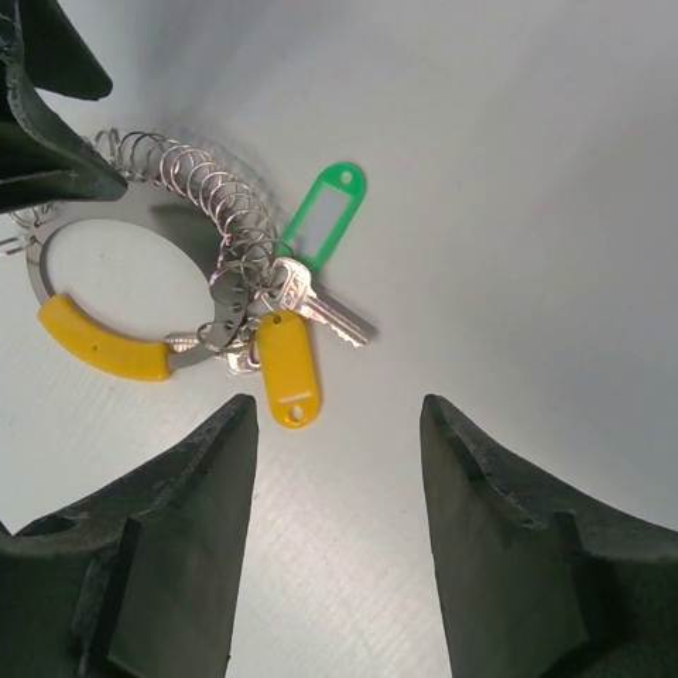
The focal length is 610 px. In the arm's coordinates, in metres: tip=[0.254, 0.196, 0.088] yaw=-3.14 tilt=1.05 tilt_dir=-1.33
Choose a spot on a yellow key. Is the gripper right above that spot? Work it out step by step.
Yellow key: at (283, 338)
Spot straight below the gripper: (422, 407)
Gap right in the picture ~ -0.056 m
Gap up in the picture ~ 0.028 m
Picture right, in the arm's axes = (cos(yaw), sin(yaw)) = (cos(-3.14), sin(-3.14)) = (-1.000, -0.002)
Picture up, in the arm's axes = (-sin(yaw), cos(yaw)) = (0.002, -1.000)
Move = gap right * picture right + gap up * picture up = -0.056 * (-1.000, -0.002) + 0.028 * (0.002, -1.000) = (0.056, -0.028) m
New position = tip + move = (0.254, 0.196) + (0.056, -0.028) = (0.310, 0.168) m
Distance to move = sqrt(0.056**2 + (-0.028)**2) = 0.063 m
Lined up (within 0.02 m)? 0.063 >= 0.02, so no
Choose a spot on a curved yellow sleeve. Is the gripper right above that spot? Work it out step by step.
Curved yellow sleeve: at (129, 359)
Spot straight below the gripper: (422, 407)
Gap right in the picture ~ -0.133 m
Gap up in the picture ~ 0.021 m
Picture right, in the arm's axes = (cos(yaw), sin(yaw)) = (cos(-3.14), sin(-3.14)) = (-1.000, -0.002)
Picture up, in the arm's axes = (-sin(yaw), cos(yaw)) = (0.002, -1.000)
Move = gap right * picture right + gap up * picture up = -0.133 * (-1.000, -0.002) + 0.021 * (0.002, -1.000) = (0.133, -0.021) m
New position = tip + move = (0.254, 0.196) + (0.133, -0.021) = (0.387, 0.175) m
Distance to move = sqrt(0.133**2 + (-0.021)**2) = 0.135 m
Lined up (within 0.02 m)? 0.135 >= 0.02, so no
